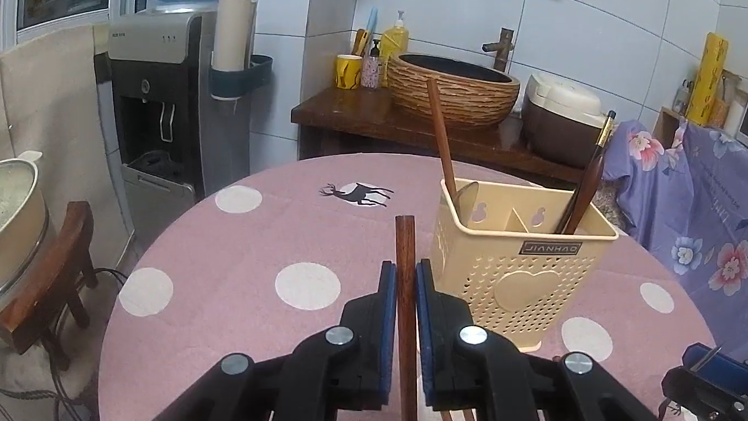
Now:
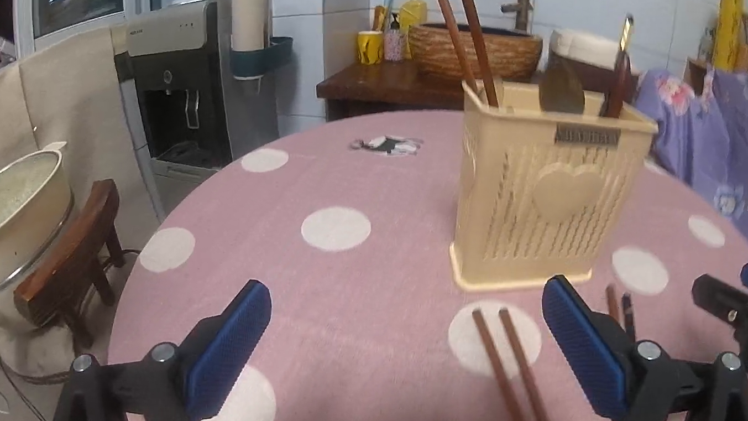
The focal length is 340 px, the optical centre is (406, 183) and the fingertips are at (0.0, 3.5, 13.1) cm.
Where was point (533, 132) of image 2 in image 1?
[501, 246]
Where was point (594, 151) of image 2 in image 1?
[555, 258]
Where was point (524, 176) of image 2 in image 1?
[488, 277]
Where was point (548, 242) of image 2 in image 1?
[503, 323]
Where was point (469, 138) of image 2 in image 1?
[442, 233]
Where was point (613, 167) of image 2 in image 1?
[572, 268]
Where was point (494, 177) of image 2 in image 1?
[461, 278]
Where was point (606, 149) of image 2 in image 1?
[566, 256]
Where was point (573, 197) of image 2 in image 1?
[531, 292]
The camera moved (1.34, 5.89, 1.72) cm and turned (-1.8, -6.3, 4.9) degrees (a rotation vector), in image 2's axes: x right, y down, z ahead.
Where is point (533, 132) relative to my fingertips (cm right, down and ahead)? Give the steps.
In image 1: (501, 246)
Lens distortion: small
Corrected for the turn = (501, 246) rotated by (1.8, 6.3, -4.9) degrees = (547, 227)
Parallax in y = 227 − 132 = 95 px
Pixels from centre = 227 − 183 = 44 px
Depth = (focal length × move down − pixels from centre × move ahead) ÷ parallax = (340 × 5.89 − 44 × 1.72) ÷ 95 = (2002.6 − 75.68) ÷ 95 = 1926.92 ÷ 95 = 20.3 cm
Right of the camera ≈ 8.0 cm
Down from the camera ≈ -3.2 cm
From the fingertips = (right, down, depth) − fingertips = (8.0, -3.2, 20.3) − (0.0, 3.5, 13.1) = (8.0, -6.7, 7.2) cm
Between the fingers? no
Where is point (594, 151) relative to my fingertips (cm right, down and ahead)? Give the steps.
In image 1: (555, 258)
Lens distortion: too large to triangulate
Depth ≈ 20.2 cm
Right of the camera ≈ 12.6 cm
Down from the camera ≈ -2.2 cm
From the fingertips = (right, down, depth) − fingertips = (12.6, -2.2, 20.2) − (0.0, 3.5, 13.1) = (12.6, -5.7, 7.1) cm
Between the fingers? no
